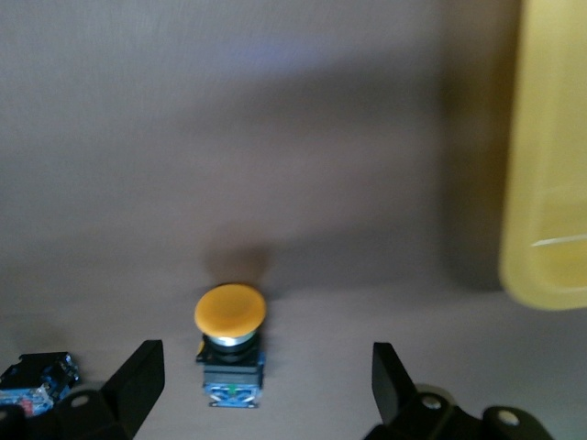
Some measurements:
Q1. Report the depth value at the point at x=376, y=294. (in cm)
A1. 21.7 centimeters.

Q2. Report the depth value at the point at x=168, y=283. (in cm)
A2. 21.3 centimeters.

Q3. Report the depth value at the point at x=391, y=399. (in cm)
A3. 11.9 centimeters.

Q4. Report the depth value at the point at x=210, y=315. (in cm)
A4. 19.3 centimeters.

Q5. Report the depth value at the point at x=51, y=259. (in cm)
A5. 20.4 centimeters.

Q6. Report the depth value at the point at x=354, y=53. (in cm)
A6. 15.6 centimeters.

